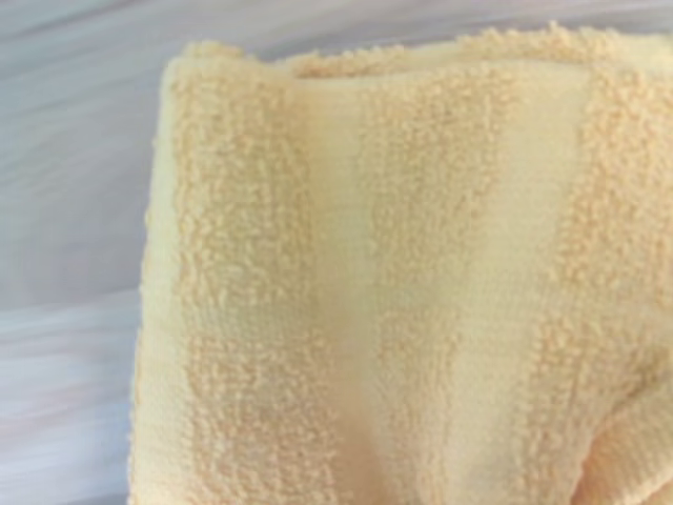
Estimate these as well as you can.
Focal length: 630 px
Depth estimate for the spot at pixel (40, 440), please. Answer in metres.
0.177 m

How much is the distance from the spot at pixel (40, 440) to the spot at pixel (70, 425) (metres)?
0.010 m

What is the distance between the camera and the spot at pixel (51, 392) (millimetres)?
177 mm

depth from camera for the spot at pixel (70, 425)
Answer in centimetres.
17.7 cm

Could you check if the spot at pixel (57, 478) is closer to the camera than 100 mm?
No

